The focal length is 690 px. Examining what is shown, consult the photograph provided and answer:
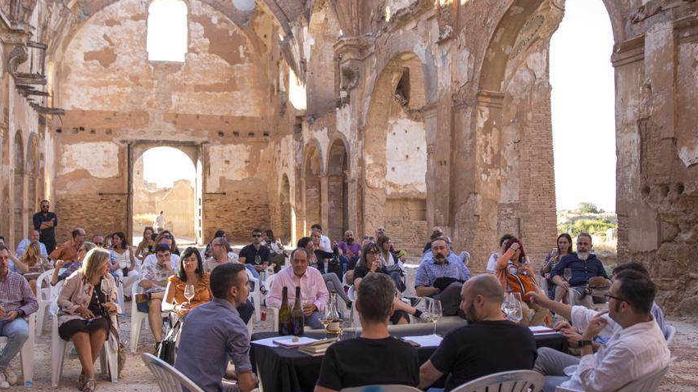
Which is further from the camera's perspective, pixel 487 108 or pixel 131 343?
pixel 487 108

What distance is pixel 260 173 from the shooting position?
2580cm

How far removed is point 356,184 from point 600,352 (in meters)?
13.8

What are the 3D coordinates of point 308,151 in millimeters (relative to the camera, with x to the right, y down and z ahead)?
(-1259, -1362, 21126)

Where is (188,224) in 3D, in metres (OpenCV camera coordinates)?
(-9.02, 1.61, 38.03)

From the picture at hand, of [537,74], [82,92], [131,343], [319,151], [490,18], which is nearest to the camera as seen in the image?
[131,343]

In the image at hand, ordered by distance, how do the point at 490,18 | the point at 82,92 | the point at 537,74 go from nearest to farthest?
the point at 490,18 < the point at 537,74 < the point at 82,92

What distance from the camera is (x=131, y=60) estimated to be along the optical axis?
24.7 meters

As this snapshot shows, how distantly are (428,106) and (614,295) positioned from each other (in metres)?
10.5

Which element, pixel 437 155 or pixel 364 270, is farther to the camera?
pixel 437 155

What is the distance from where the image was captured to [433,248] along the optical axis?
22.3ft

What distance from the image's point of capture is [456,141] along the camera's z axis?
1278 cm

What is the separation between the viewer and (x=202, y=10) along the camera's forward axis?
2526cm

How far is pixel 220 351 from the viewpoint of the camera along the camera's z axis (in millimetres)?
3440

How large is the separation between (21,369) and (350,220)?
39.9 feet

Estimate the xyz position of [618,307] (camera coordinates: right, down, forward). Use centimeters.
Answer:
(130, 54, 336)

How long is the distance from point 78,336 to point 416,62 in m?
14.5

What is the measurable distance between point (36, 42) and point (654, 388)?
618 inches

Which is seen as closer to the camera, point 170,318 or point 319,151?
point 170,318

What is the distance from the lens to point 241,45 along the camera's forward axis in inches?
1012

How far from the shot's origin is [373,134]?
16561mm

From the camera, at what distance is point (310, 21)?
20633 millimetres

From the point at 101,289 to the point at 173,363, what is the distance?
1.29 metres
